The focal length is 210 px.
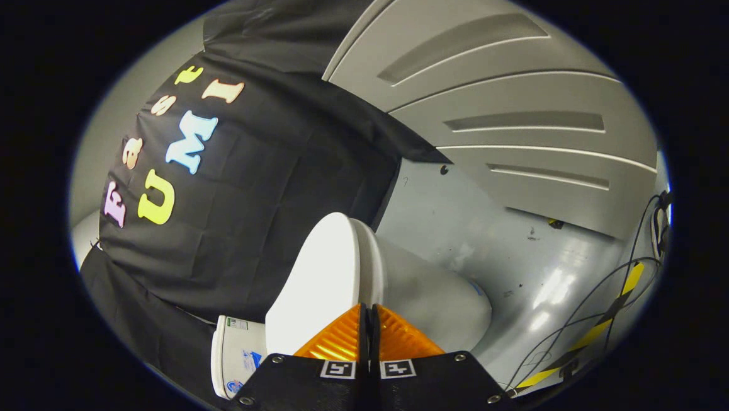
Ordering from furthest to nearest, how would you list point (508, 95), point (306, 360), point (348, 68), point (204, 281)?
point (204, 281)
point (348, 68)
point (508, 95)
point (306, 360)

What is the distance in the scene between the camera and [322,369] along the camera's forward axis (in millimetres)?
56

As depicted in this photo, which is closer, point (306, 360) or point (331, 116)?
point (306, 360)

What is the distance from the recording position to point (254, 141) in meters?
0.95

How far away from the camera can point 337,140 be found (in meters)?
1.11

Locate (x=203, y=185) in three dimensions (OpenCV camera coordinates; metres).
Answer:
(-0.859, -0.141, 0.855)

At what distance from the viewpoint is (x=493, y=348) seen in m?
0.31

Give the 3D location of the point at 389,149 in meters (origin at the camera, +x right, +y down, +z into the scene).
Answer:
(0.148, -0.388, 1.187)

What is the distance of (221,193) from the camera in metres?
0.90

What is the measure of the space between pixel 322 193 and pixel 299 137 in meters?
0.37

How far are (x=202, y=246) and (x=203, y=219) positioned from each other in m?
0.17

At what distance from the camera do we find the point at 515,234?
438 millimetres

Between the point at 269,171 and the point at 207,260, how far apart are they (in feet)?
2.15

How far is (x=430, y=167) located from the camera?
3.018 ft

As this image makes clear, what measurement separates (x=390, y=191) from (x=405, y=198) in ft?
0.66

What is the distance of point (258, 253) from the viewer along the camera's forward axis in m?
0.96

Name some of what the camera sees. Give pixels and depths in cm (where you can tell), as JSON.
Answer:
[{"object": "white toilet lid", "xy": [320, 281]}, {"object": "yellow-and-black striped strip", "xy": [600, 328]}, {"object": "glossy grey floor", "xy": [518, 249]}, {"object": "ribbed grey panel", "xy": [499, 111], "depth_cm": 15.1}, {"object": "black cloth wall", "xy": [247, 237], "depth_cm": 94.4}, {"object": "toilet bowl", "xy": [433, 294]}]

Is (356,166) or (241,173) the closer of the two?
(241,173)
